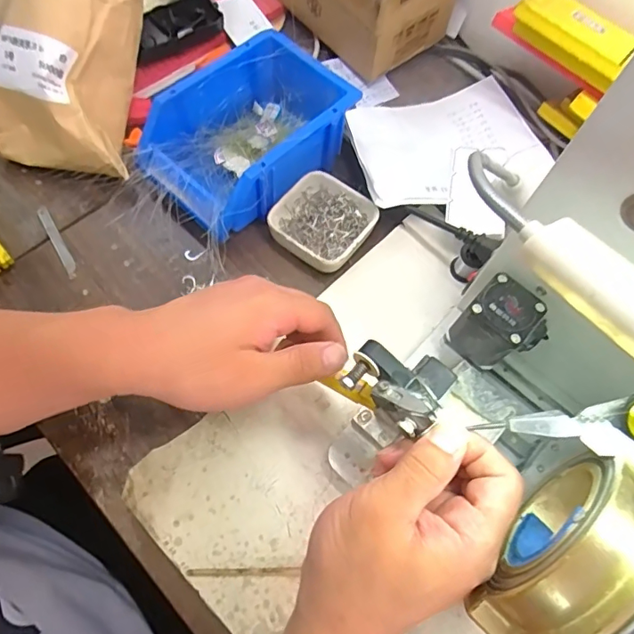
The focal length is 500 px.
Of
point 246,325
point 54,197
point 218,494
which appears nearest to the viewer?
point 246,325

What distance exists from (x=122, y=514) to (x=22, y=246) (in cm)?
26.4

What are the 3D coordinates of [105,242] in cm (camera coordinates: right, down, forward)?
(-19.5, -6.8, 45.7)

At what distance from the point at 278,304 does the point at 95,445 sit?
20.4 centimetres

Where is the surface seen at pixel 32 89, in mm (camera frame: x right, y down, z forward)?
(-243, -194, 424)

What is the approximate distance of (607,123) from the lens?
0.199 meters

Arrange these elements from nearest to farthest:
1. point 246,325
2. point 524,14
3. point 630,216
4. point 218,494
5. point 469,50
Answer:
point 630,216, point 246,325, point 218,494, point 524,14, point 469,50

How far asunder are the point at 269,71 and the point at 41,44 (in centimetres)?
19.5

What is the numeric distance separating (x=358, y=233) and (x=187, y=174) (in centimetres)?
16.4

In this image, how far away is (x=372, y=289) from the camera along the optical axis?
1.485ft

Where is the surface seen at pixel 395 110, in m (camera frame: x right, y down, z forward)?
(0.088, -0.230, 0.553)

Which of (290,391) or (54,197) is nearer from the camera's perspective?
(290,391)

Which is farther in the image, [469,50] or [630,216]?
[469,50]

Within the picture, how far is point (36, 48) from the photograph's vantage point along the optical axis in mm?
413

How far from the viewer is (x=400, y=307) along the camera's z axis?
0.448 metres

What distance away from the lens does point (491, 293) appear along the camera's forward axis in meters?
0.332

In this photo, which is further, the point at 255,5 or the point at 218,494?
the point at 255,5

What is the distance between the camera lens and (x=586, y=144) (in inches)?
8.29

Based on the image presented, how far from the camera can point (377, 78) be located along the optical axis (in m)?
0.555

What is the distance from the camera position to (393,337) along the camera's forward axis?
434 millimetres

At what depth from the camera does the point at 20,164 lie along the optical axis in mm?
484

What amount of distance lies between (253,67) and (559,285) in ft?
1.311

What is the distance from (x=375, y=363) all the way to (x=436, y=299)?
0.186 metres
